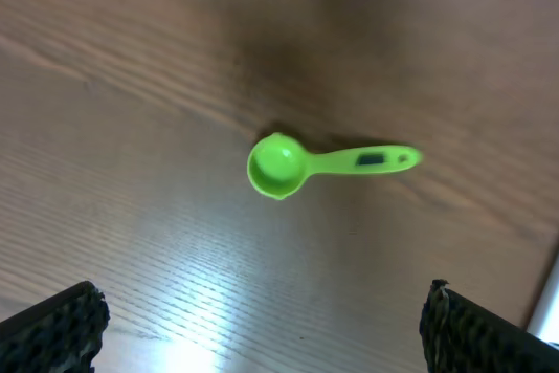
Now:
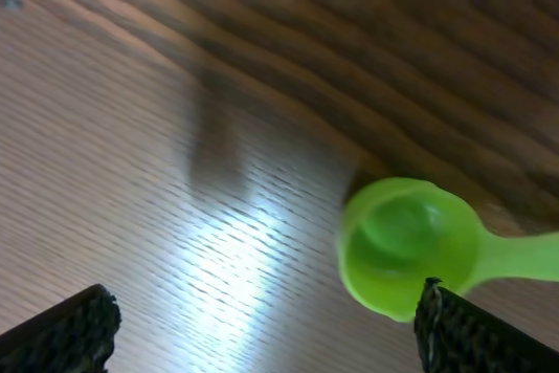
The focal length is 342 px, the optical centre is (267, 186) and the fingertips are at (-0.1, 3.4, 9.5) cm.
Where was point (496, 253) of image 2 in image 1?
[312, 162]
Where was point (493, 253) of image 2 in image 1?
[310, 163]
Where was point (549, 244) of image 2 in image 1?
[334, 156]
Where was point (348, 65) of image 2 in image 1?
[244, 98]
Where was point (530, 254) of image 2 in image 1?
[326, 161]
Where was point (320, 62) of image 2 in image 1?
[232, 98]
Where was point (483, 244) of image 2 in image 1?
[306, 160]
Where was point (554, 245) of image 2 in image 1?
[336, 157]
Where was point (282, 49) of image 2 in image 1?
[215, 95]
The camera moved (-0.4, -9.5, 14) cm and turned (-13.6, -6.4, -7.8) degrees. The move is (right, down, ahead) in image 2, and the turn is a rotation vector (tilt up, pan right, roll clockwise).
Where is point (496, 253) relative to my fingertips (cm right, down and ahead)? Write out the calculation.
Match in image 1: (312, 162)
Lens distortion: small
With the camera's turn undone = (312, 162) rotated by (13.6, 6.4, 7.8) degrees = (363, 86)
Shift in y = 86 - 253 = -167 px
Pixels from centre = 86 - 186 = -100 px
Depth = (focal length * move down - pixels from centre * move ahead) / shift = (342 * (-9.5) - (-100) * 14) / (-167) = (-3249 - (-1400)) / (-167) = -1849 / (-167) = 11.1 cm
Right of the camera = (x - centre x) * depth / focal length = (496 - 267) * 11.1 / 342 = 7.4 cm
Down from the camera = (y - centre y) * depth / focal length = (253 - 186) * 11.1 / 342 = 2.2 cm
From the fingertips = (right, down, depth) - fingertips = (7.4, 2.2, 11.1) - (-0.1, 3.4, 9.5) = (7.5, -1.2, 1.6) cm
Between the fingers? no
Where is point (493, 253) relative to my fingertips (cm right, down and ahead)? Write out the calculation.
Match in image 1: (310, 163)
Lens distortion: small
With the camera's turn undone = (310, 163) rotated by (13.6, 6.4, 7.8) degrees = (361, 87)
Shift in y = 87 - 253 = -166 px
Pixels from centre = 87 - 186 = -99 px
Depth = (focal length * move down - pixels from centre * move ahead) / shift = (342 * (-9.5) - (-99) * 14) / (-166) = (-3249 - (-1386)) / (-166) = -1863 / (-166) = 11.2 cm
Right of the camera = (x - centre x) * depth / focal length = (493 - 267) * 11.2 / 342 = 7.4 cm
Down from the camera = (y - centre y) * depth / focal length = (253 - 186) * 11.2 / 342 = 2.2 cm
From the fingertips = (right, down, depth) - fingertips = (7.4, 2.2, 11.2) - (-0.1, 3.4, 9.5) = (7.5, -1.2, 1.7) cm
Between the fingers? no
